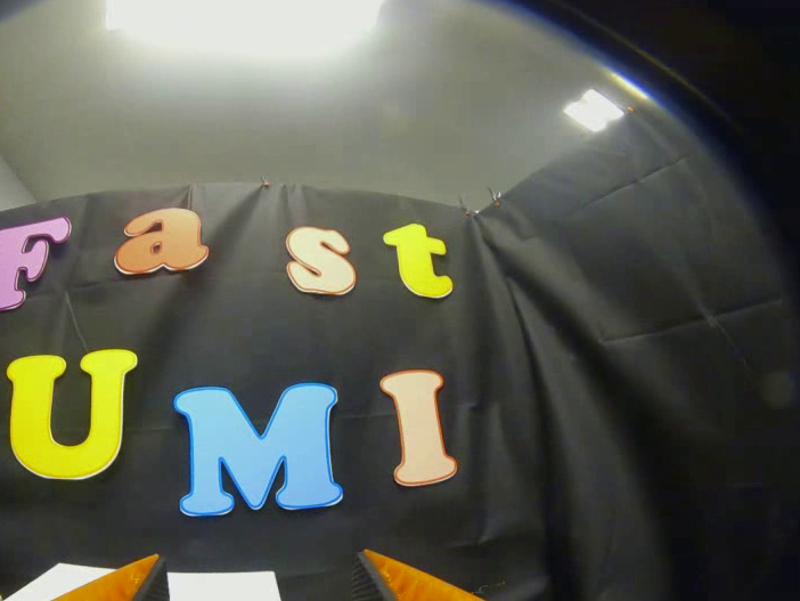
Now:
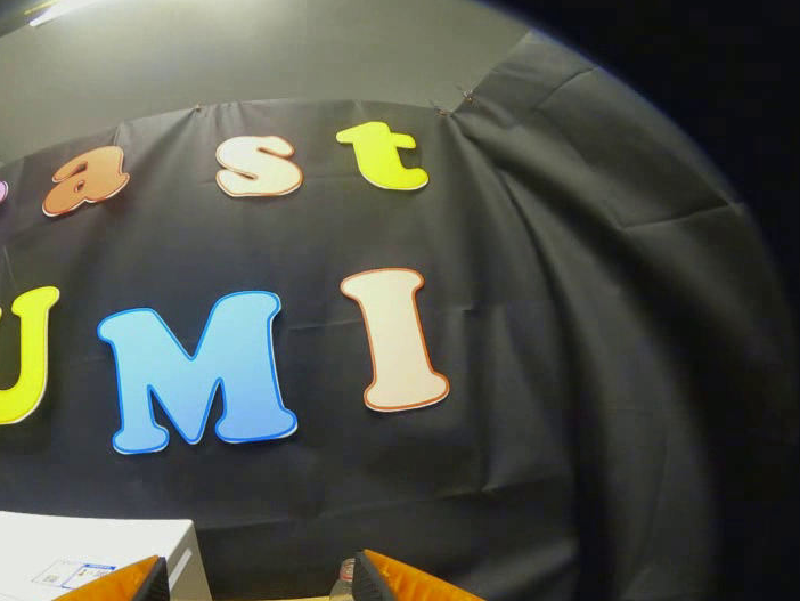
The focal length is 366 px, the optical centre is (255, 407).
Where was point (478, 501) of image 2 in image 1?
[471, 551]
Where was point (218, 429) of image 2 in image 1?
[278, 498]
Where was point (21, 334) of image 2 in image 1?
[91, 393]
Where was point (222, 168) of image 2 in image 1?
[292, 259]
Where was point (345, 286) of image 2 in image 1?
[384, 384]
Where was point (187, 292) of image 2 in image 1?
[258, 377]
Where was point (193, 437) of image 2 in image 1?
[256, 503]
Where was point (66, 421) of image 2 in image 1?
[129, 481]
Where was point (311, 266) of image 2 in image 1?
[359, 362]
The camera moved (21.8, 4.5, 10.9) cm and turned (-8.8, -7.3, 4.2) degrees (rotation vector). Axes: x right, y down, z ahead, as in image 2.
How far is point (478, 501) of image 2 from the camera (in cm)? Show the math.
Match in image 1: (471, 551)
Lens distortion: too large to triangulate
Depth ≈ 57.5 cm
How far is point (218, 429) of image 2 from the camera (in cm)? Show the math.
Match in image 1: (278, 498)
Lens distortion: too large to triangulate
Depth ≈ 62.8 cm
